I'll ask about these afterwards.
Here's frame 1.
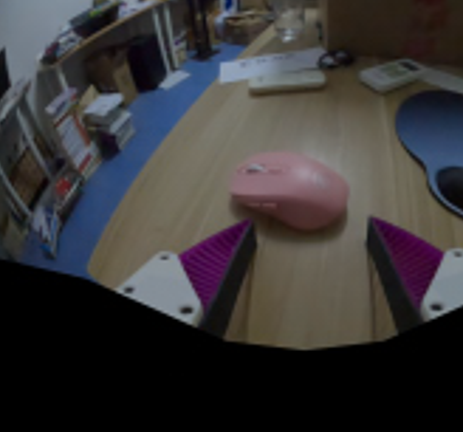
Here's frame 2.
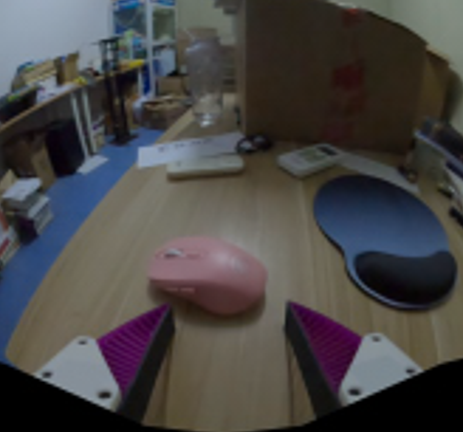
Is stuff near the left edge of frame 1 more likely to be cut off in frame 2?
yes
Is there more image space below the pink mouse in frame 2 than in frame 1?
no
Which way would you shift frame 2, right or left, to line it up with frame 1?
right
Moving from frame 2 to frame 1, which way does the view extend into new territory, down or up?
down
